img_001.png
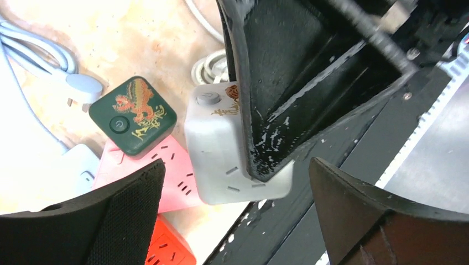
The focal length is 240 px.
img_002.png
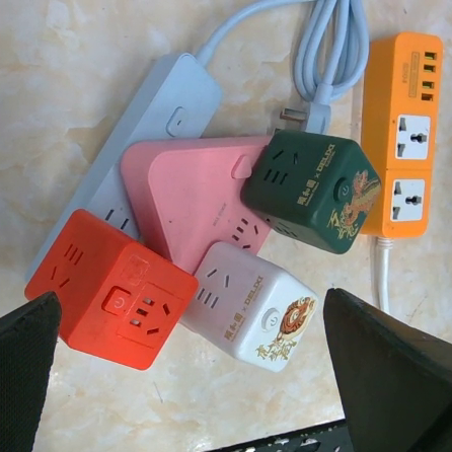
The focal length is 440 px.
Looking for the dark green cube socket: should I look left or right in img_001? left
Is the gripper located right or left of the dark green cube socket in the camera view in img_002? left
